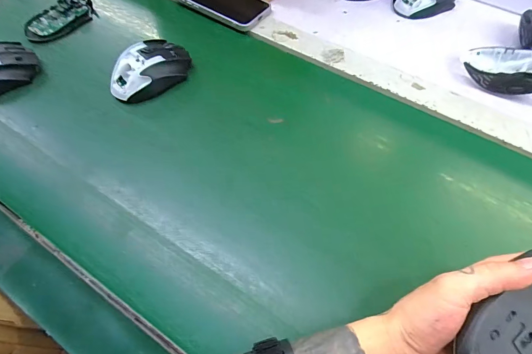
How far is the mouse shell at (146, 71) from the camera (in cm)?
43.3
